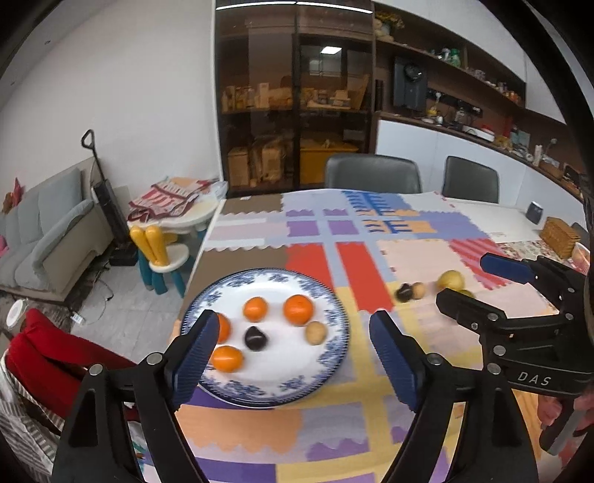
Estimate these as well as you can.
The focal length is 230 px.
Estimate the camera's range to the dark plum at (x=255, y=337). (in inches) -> 9.8 in
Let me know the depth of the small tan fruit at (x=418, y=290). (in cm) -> 31.2 cm
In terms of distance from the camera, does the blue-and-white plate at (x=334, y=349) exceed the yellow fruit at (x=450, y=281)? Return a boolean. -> false
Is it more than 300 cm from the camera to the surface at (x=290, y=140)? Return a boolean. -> false
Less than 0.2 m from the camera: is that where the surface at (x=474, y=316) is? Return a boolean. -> true
